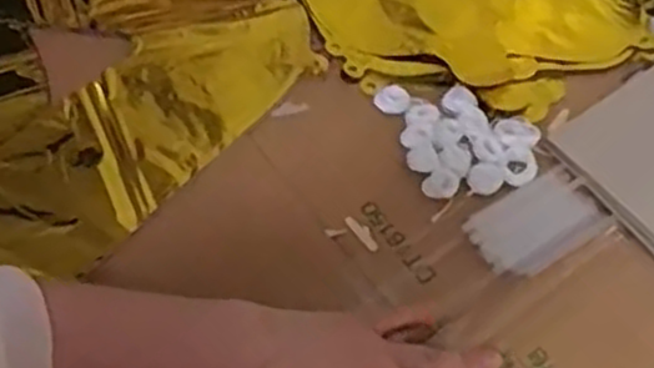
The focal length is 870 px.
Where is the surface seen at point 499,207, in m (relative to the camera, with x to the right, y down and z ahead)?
(0.111, 0.015, 0.584)

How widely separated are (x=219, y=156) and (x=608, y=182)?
1.105 feet

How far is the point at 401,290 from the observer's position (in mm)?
550

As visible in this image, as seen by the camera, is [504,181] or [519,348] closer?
[519,348]

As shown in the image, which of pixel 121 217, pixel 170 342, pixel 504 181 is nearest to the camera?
pixel 170 342

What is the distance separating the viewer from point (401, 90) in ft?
2.043

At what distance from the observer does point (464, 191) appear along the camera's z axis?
591 millimetres

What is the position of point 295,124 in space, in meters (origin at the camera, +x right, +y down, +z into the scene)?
(-0.022, -0.041, 0.601)

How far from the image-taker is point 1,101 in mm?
571

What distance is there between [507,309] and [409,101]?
159 mm

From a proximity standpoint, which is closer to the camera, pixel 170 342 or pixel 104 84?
pixel 170 342

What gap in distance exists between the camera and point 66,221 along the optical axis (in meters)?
0.533

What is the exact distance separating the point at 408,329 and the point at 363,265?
52mm

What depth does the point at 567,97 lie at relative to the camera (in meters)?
0.660

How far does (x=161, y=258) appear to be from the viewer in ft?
1.739

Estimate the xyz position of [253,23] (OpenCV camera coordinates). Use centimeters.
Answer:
(-5.4, -12.0, 64.0)

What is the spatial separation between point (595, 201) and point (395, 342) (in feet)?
0.585

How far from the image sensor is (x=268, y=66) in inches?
24.39

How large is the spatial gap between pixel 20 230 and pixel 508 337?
0.306m

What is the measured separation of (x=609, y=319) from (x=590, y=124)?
224 millimetres

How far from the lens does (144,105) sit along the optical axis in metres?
0.583

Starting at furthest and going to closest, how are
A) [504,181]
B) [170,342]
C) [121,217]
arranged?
[504,181]
[121,217]
[170,342]

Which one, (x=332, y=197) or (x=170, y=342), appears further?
(x=332, y=197)
